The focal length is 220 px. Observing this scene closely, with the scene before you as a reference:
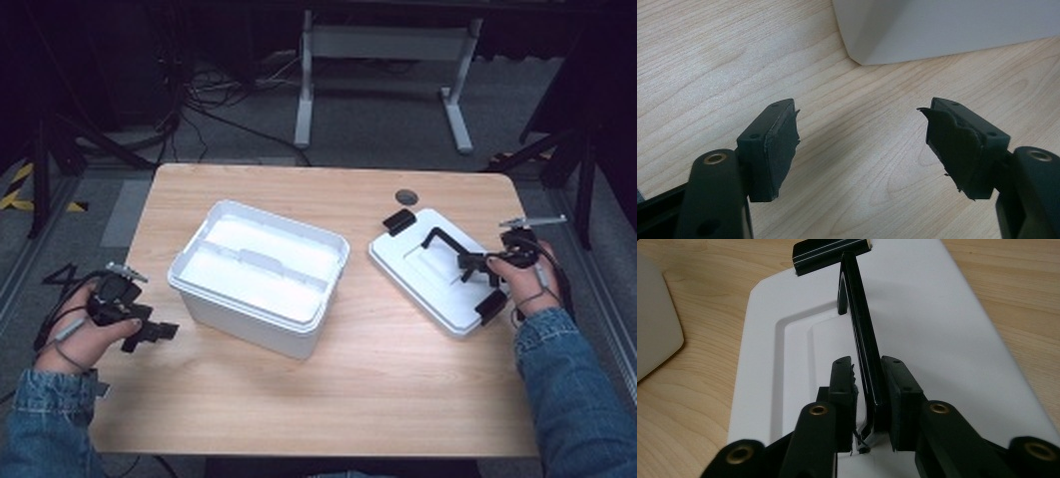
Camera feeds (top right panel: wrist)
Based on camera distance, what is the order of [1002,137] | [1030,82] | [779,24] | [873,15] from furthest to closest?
1. [1030,82]
2. [779,24]
3. [873,15]
4. [1002,137]

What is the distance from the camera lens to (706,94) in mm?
131

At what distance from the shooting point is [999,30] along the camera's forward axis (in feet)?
0.459

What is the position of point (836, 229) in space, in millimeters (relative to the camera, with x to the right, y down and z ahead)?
(-8, 69, 136)

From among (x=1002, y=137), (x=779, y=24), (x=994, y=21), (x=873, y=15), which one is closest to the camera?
(x=1002, y=137)

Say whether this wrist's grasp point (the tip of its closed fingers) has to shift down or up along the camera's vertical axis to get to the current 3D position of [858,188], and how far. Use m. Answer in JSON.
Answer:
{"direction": "down", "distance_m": 0.050}

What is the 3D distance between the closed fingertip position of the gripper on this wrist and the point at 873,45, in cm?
3.9

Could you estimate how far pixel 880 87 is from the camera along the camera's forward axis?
15.6 cm

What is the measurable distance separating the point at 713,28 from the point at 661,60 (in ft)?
0.116

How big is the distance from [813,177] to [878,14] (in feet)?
0.329

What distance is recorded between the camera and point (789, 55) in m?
0.145

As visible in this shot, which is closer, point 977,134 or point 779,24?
point 977,134

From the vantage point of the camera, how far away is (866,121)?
0.493 ft

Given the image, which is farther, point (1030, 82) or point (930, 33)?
point (1030, 82)

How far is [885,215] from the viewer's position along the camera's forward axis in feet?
0.472

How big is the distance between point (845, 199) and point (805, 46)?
10.6 cm

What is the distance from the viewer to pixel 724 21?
0.457 feet

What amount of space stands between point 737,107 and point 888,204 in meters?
0.116

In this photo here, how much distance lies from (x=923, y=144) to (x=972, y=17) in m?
0.085

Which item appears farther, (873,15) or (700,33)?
(700,33)

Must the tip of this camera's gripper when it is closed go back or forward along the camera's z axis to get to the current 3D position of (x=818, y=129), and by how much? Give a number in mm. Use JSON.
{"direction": "forward", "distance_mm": 35}

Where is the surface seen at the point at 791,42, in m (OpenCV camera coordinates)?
(-0.039, -0.053, 0.147)

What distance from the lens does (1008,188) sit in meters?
0.068

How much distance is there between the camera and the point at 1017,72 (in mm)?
186

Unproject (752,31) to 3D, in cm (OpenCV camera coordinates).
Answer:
(-6.4, -5.8, 14.2)

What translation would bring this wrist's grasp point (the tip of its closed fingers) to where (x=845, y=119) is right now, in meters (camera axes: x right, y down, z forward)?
(-0.007, 0.004, 0.040)

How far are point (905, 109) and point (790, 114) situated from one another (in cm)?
9.2
